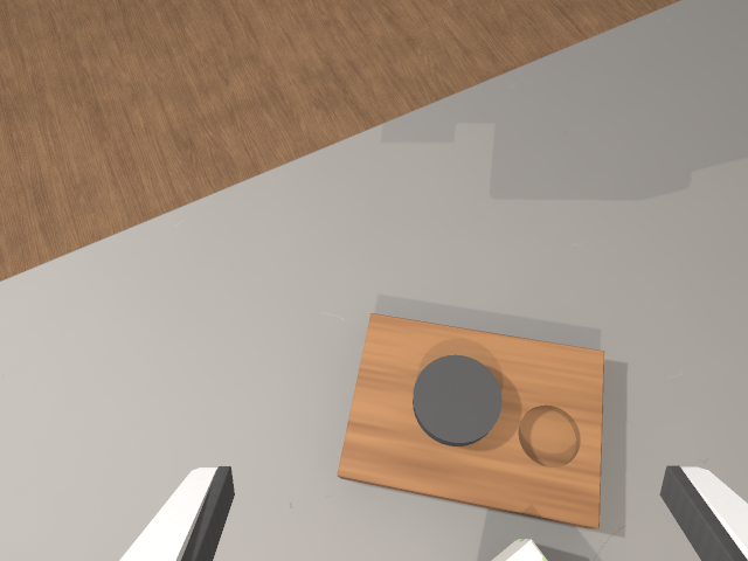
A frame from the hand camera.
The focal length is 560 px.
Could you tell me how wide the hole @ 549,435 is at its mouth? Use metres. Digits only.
0.025
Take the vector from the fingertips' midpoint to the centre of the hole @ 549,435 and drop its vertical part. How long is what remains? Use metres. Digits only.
0.059
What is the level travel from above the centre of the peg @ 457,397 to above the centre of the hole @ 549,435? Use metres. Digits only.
0.040
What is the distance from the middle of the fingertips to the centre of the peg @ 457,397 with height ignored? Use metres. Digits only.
0.044
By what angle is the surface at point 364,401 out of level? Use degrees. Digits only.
0
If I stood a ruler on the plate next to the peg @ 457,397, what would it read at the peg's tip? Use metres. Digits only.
0.010
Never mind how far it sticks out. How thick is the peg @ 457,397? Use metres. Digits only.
0.036
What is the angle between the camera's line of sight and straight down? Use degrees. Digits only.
24
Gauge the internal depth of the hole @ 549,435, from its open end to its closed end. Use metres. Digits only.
0.006
